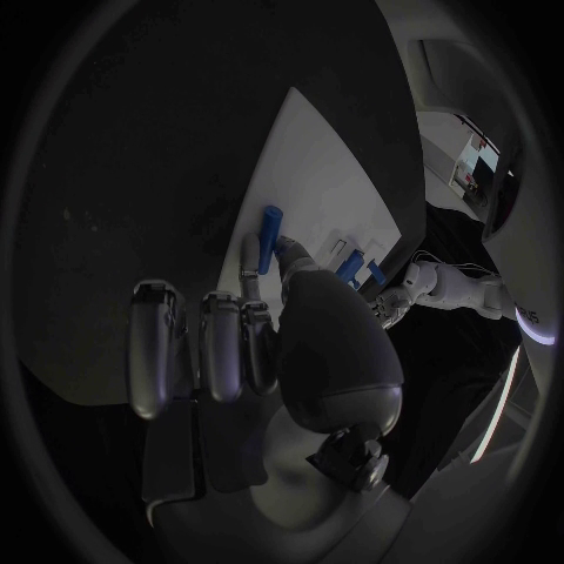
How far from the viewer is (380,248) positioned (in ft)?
0.916

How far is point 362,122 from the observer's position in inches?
3.98

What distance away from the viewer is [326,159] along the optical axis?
11.3 centimetres

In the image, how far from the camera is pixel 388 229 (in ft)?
0.829

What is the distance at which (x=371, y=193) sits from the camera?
165mm

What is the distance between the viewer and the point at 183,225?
100 millimetres

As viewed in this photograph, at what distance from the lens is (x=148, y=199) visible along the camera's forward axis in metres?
0.077

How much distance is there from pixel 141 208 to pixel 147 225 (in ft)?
0.036

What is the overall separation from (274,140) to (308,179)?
0.136 feet

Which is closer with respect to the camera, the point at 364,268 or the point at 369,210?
the point at 369,210

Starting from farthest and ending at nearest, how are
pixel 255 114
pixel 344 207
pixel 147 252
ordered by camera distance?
pixel 344 207
pixel 147 252
pixel 255 114

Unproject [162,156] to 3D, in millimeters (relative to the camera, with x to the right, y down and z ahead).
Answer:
(-67, -58, 67)

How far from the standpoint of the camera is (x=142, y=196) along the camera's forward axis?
0.075 m

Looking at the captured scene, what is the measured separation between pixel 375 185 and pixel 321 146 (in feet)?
0.337

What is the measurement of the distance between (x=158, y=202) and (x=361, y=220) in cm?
21.9

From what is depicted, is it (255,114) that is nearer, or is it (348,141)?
(255,114)

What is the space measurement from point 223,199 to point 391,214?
27.0 centimetres

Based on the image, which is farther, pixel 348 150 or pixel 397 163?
pixel 397 163

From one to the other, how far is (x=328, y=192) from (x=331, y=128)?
0.048 meters

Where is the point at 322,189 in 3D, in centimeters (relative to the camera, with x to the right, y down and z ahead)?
(4.1, -6.6, 13.1)

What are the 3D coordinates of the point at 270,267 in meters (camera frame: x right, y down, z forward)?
(-0.007, -0.012, 0.166)

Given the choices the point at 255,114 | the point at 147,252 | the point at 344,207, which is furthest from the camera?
the point at 344,207

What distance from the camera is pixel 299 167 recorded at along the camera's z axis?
108mm
